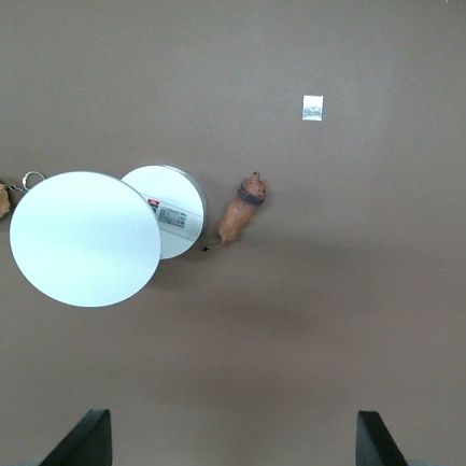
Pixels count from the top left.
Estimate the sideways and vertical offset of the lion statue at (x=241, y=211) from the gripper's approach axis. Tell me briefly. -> It's 1.4 cm to the left and 9.4 cm up.
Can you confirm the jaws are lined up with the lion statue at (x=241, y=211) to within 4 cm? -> no
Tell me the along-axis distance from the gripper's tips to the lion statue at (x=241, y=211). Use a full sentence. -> Along where the gripper points, the separation between its tips and the lion statue at (x=241, y=211) is 34.6 cm.
